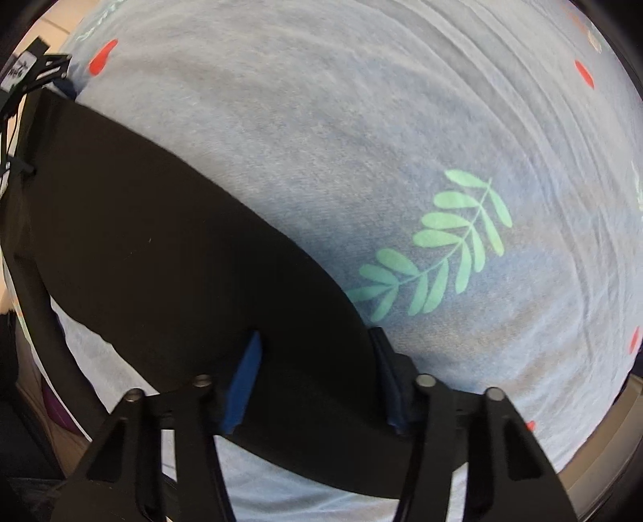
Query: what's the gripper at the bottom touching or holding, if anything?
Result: looks like the black fabric
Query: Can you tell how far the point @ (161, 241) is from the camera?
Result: 102 mm.
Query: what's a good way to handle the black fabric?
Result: pinch it gently by an edge and lift slowly so the printed cloth underneath doesn't bunch up.
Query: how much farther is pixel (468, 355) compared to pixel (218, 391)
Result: 35 mm.
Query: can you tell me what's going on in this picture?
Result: a gripper with two dark jaws is reaching over a piece of black fabric on a pale grey-blue cloth printed with green leaves and red spots, with another dark gripper at the upper left.
